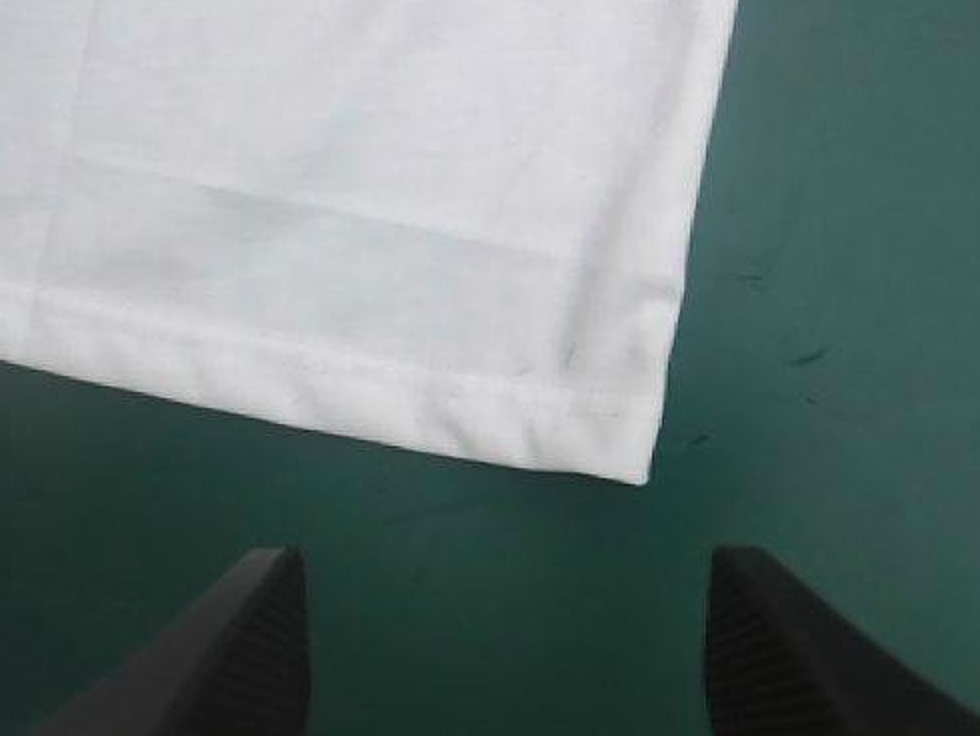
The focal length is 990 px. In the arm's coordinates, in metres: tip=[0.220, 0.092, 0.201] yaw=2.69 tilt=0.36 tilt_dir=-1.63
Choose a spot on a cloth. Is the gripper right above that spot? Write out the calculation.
Cloth: at (355, 181)
Spot straight below the gripper: (562, 476)
Gap right in the image ≈ -0.053 m
Gap up in the image ≈ 0.073 m
Image right, in the arm's axes = (cos(yaw), sin(yaw)) = (cos(2.69), sin(2.69)) = (-0.900, 0.436)
Image up, in the arm's axes = (-sin(yaw), cos(yaw)) = (-0.436, -0.900)
Move = gap right × image right + gap up × image up = -0.053 × (-0.900, 0.436) + 0.073 × (-0.436, -0.900) = (0.016, -0.089) m
Goal = tip + move = (0.220, 0.092) + (0.016, -0.089) = (0.236, 0.003) m
Length of the move = √(0.016² + (-0.089)²) = 0.090 m
Lined up (within 0.02 m)? 0.090 ≥ 0.02, so no
